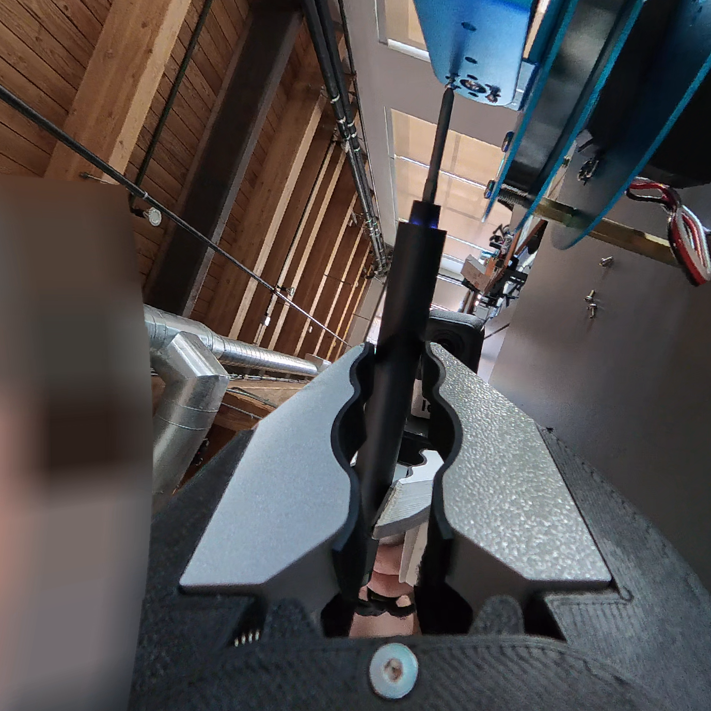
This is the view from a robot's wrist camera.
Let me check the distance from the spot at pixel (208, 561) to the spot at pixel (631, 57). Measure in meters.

I get 0.141 m.

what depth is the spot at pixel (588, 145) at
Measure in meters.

Roughly 0.122 m from the viewpoint.

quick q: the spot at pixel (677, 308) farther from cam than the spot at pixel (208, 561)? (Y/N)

Y

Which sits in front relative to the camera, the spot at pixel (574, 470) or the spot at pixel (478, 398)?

It looks like the spot at pixel (574, 470) is nearer.

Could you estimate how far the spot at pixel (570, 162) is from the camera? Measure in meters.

About 0.140 m from the camera.

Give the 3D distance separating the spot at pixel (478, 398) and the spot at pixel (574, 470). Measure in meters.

My estimate is 0.029 m.

